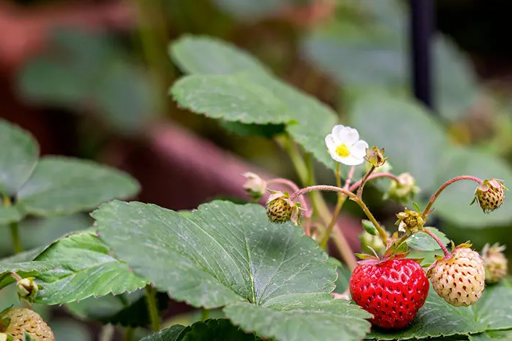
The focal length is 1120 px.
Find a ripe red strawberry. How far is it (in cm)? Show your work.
Pixel: (389, 291)
Edges: (349, 280), (424, 300)
Size in pixels = √((424 - 349)² + (300 - 280)²) = 78 px
Real size ≈ 2.2 cm
Depth = focal length · real size / size in pixels = 1120 · 2.2 / 78 = 31.6 cm
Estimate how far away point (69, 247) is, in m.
0.340
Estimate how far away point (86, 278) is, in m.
0.331
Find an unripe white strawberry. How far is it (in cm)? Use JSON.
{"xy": [17, 334], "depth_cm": 32.2}
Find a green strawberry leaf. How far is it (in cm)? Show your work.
Pixel: (236, 269)
Edges: (97, 211), (366, 324)
Size in pixels = √((366 - 97)² + (324 - 211)²) = 292 px
Real size ≈ 8.0 cm
Depth = focal length · real size / size in pixels = 1120 · 8.0 / 292 = 30.7 cm
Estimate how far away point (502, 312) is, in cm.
35.3
